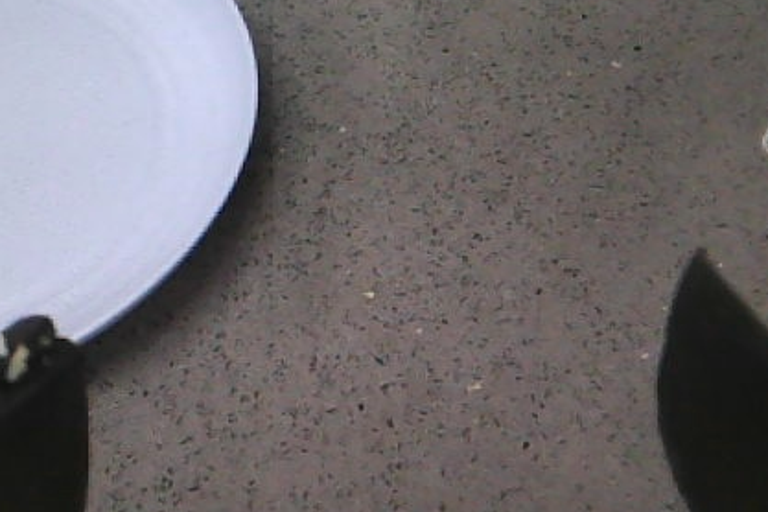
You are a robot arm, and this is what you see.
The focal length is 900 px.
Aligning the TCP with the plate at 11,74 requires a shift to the left.
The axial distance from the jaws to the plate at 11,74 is 0.238 m.
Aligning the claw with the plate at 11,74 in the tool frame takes 0.135 m to the left and 0.034 m down.
